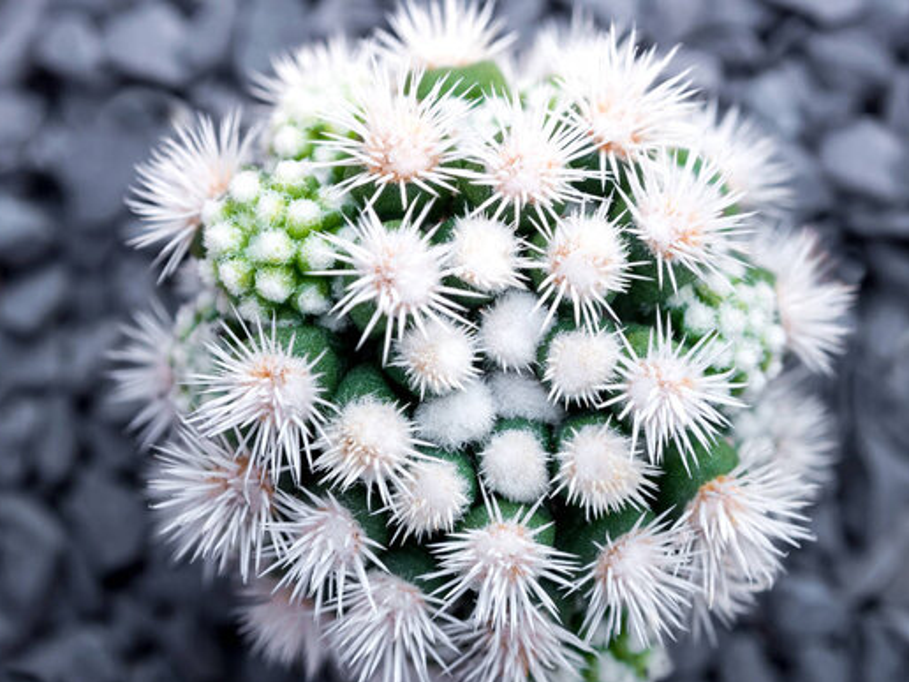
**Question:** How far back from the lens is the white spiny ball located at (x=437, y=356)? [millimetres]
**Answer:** 112 mm

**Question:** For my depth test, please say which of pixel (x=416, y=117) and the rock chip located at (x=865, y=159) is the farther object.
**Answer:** the rock chip located at (x=865, y=159)

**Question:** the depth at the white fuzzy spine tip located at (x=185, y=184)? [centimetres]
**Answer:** 12.4 cm

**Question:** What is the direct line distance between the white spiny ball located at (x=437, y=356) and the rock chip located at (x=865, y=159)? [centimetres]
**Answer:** 7.0 cm

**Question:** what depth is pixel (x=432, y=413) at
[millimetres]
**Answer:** 115 mm

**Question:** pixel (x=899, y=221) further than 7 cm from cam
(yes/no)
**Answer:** yes

